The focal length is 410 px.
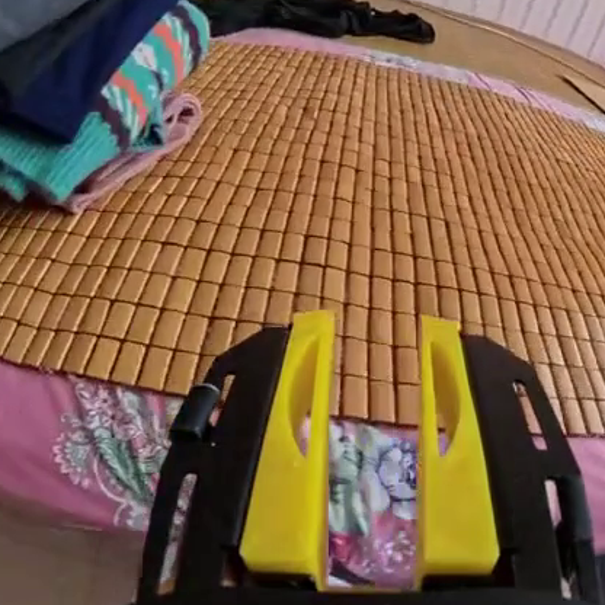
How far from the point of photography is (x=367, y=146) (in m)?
0.70

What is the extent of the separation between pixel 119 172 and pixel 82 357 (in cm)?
30.4

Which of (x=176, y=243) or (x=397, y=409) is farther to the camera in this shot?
(x=176, y=243)

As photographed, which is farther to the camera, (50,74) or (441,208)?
(441,208)

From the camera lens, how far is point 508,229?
597 millimetres

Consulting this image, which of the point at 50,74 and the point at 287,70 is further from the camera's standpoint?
the point at 287,70

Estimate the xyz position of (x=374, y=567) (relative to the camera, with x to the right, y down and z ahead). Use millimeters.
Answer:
(56, 237, 315)

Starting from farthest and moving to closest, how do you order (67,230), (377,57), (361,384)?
(377,57) > (67,230) > (361,384)

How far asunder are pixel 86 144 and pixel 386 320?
41.6 centimetres

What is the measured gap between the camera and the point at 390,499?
33.5 centimetres

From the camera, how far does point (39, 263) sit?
470 mm

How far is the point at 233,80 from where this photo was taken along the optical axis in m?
0.83

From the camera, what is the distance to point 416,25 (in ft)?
4.03

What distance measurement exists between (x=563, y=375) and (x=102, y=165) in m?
0.64

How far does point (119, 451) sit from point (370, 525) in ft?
0.77

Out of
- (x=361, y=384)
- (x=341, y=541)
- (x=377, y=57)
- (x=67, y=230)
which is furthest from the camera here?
(x=377, y=57)

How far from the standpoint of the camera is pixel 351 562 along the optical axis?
0.31 m

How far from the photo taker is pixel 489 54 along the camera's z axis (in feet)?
4.23

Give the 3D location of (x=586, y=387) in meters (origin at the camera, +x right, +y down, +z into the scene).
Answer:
(0.345, 0.106, 0.413)

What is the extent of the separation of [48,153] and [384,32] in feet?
4.02

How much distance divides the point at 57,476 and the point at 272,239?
14.18 inches

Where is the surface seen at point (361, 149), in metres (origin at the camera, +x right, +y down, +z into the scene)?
(0.098, -0.272, 0.689)

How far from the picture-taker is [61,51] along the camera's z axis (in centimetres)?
38.4
